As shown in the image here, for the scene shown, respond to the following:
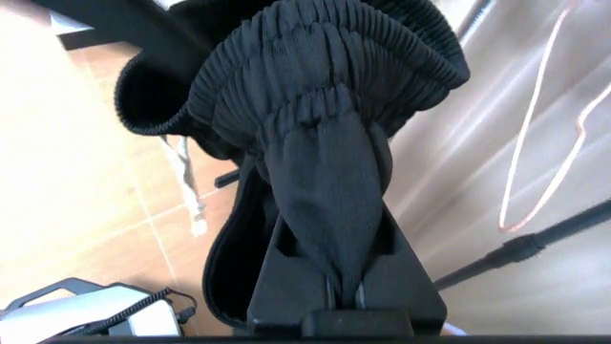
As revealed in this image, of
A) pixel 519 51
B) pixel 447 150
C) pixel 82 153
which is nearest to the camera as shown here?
pixel 519 51

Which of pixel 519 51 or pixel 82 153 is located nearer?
pixel 519 51

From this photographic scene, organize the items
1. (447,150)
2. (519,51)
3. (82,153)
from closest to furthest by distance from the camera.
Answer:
(519,51) → (447,150) → (82,153)

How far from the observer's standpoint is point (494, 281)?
3.286ft

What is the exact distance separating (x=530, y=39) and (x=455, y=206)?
522 mm

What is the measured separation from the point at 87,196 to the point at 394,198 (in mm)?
1159

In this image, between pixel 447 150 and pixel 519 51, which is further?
pixel 447 150

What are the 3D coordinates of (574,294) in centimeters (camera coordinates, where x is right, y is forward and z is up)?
(70.9, 79.9, -33.0)

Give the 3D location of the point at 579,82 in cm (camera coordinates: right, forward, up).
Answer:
(52.2, 58.1, 16.3)

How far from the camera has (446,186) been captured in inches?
37.72

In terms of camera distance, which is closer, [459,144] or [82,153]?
[459,144]

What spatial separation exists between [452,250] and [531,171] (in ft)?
1.47

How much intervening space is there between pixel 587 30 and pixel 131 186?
137.7 cm

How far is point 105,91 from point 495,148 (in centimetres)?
154.8

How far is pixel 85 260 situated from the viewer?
1.04 meters

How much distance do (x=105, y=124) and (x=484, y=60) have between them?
1.40m

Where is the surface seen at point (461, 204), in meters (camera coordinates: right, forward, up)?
(0.487, 0.948, -0.110)

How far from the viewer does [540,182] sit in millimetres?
718

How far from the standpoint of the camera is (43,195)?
1117 millimetres

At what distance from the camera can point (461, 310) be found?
1193 mm

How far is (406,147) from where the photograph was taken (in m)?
1.01

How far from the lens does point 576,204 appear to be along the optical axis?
0.68m

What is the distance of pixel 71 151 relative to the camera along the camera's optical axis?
1.22 metres
